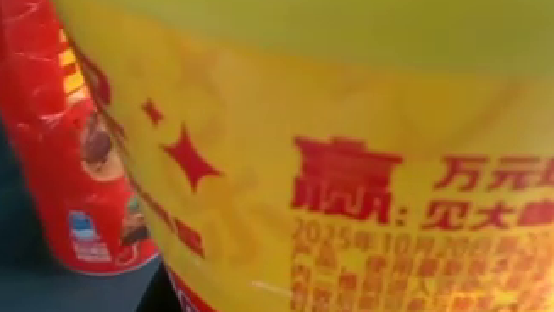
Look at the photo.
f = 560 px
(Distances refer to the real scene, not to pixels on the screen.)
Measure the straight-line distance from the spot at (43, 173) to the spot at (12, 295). 79 millimeters
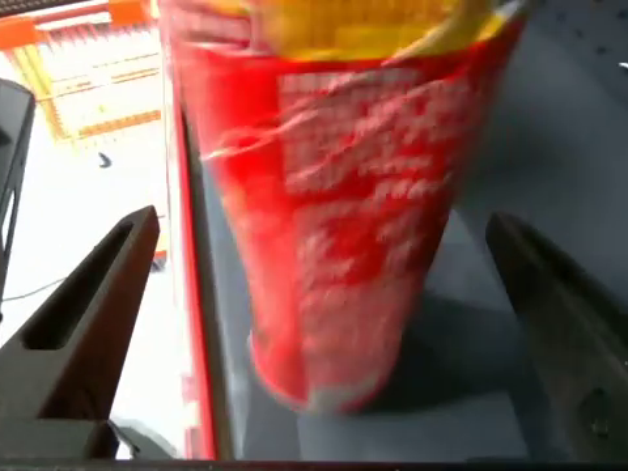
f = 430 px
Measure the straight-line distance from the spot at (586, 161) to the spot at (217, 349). 264 millimeters
